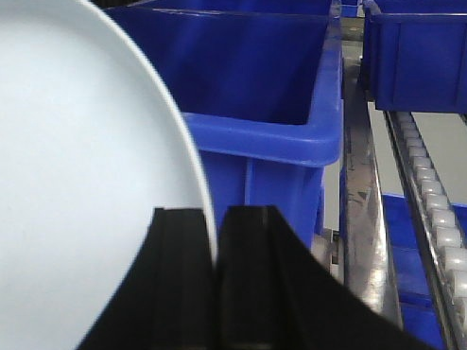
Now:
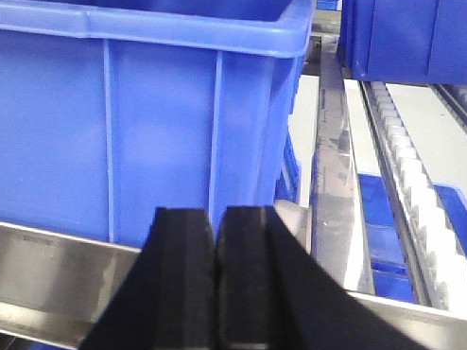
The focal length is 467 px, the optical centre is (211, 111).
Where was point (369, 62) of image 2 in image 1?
[394, 93]
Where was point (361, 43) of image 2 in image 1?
[386, 74]
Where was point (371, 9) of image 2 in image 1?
[395, 40]
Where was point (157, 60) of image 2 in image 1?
hidden
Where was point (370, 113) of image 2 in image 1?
[396, 150]
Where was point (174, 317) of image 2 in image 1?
on the gripper
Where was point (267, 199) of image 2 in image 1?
hidden
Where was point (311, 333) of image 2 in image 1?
on the gripper
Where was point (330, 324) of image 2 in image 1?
on the gripper
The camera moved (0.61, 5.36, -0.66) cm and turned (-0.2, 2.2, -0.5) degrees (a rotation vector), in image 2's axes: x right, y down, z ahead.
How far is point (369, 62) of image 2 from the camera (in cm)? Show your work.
Same point in image 1: (394, 93)
Lens distortion: small
Without the rotation = (394, 93) rotated by (0.2, -2.2, 0.5) degrees = (374, 93)
Shift in y = 93 − 62 = 31 px
Pixels from centre = 93 − 111 = -18 px
Depth = (focal length × move down − pixels from centre × move ahead) ÷ shift = (467 × 5.36 − (-18) × (-0.66)) ÷ 31 = (2503.12 − 11.88) ÷ 31 = 2491.24 ÷ 31 = 80.4 cm
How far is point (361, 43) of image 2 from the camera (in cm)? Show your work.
Same point in image 1: (386, 74)
Lens distortion: small
Without the rotation = (386, 74) rotated by (0.2, -2.2, 0.5) degrees = (366, 74)
Shift in y = 74 − 43 = 31 px
Pixels from centre = 74 − 111 = -37 px
Depth = (focal length × move down − pixels from centre × move ahead) ÷ shift = (467 × 5.36 − (-37) × (-0.66)) ÷ 31 = (2503.12 − 24.42) ÷ 31 = 2478.7 ÷ 31 = 80.0 cm
